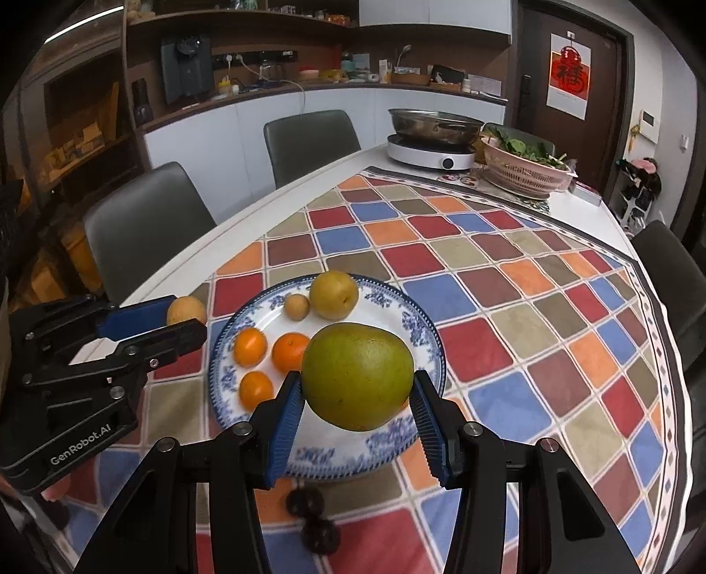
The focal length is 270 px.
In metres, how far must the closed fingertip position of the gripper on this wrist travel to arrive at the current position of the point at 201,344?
0.09

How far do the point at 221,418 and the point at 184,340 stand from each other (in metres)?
0.11

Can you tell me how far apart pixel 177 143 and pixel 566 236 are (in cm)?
113.9

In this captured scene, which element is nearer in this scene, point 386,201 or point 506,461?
point 506,461

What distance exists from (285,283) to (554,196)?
766mm

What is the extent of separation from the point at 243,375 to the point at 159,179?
72.6 cm

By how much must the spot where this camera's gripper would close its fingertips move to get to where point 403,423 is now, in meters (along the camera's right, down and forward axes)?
(0.034, 0.056, 0.066)

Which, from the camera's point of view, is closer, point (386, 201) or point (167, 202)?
point (386, 201)

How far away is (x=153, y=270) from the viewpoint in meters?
0.61

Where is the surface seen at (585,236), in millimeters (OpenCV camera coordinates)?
(517, -154, 440)

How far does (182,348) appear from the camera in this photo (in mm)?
118

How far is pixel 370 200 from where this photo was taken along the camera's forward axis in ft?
1.62

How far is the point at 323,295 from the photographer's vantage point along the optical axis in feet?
0.85

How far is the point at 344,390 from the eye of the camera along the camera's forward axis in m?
0.10

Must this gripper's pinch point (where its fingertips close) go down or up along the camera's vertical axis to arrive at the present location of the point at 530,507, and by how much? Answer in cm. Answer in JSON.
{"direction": "down", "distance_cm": 2.3}

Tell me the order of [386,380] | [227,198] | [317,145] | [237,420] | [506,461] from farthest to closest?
[227,198] → [317,145] → [237,420] → [386,380] → [506,461]

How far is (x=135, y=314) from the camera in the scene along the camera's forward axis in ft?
0.40

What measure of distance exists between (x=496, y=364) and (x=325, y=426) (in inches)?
6.76

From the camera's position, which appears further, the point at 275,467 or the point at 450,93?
the point at 450,93

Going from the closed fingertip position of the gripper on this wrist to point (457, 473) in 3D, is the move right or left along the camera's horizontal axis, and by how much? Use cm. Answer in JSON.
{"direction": "right", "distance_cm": 2.8}

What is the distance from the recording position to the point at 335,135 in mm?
823

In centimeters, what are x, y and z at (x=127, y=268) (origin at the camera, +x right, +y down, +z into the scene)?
(-64.1, -10.0, 55.3)

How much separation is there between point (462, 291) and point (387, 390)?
25.0 centimetres

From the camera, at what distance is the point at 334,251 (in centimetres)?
37.6

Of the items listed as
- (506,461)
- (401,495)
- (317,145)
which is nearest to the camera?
(506,461)

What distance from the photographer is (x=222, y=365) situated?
0.23 m

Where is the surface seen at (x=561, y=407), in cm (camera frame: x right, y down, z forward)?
(20.0, 10.2, 19.8)
